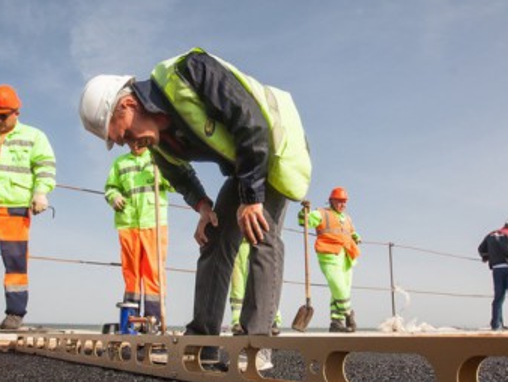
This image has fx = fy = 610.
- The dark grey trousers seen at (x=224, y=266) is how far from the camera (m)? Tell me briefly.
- It's 2.73 meters away.
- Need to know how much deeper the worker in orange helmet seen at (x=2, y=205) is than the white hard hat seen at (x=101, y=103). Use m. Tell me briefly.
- 2.03 meters farther.
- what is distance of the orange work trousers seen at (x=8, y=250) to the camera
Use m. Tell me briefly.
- 4.55 meters.
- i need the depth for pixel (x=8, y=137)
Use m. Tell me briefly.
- 4.77 meters or so.
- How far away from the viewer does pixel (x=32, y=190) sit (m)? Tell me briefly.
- About 4.77 meters.
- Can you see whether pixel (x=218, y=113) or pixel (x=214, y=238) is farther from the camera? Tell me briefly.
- That's pixel (x=214, y=238).
